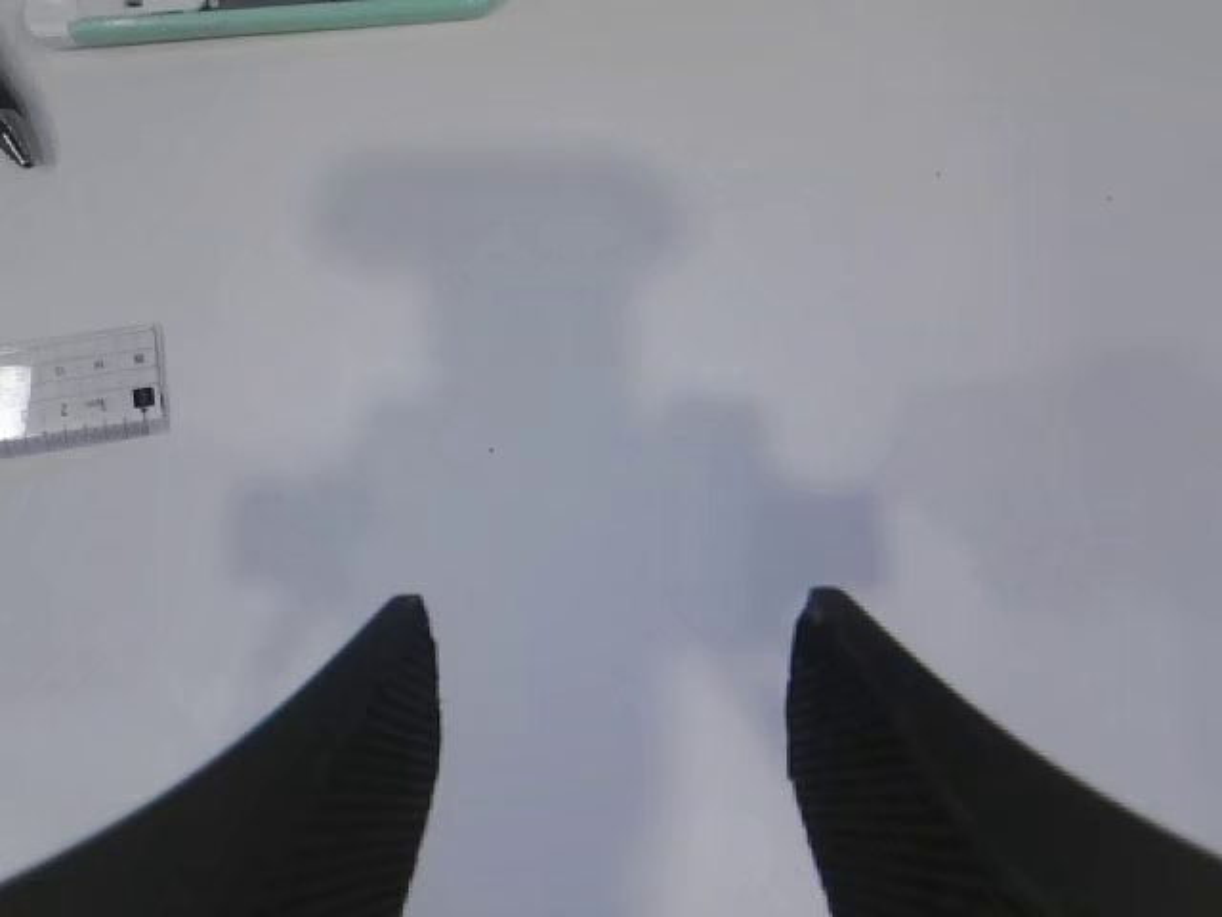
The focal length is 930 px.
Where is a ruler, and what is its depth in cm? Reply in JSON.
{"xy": [79, 390], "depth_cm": 25.0}
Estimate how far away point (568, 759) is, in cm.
22.9
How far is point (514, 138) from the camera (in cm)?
25.5
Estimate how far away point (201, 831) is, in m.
0.07
